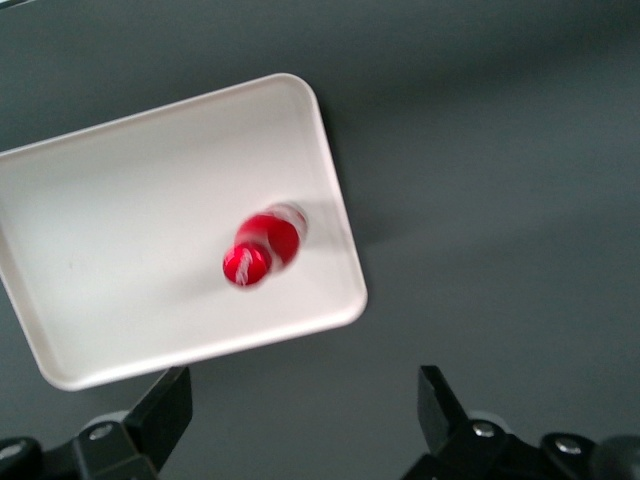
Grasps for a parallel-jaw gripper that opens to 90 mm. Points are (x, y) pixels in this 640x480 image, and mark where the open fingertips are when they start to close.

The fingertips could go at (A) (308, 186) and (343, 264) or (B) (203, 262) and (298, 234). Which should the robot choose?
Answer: B

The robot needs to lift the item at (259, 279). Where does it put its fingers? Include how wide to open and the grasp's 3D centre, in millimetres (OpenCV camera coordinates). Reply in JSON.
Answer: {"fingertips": [[256, 209], [272, 300]], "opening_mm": 76, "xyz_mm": [-48, 12, 311]}

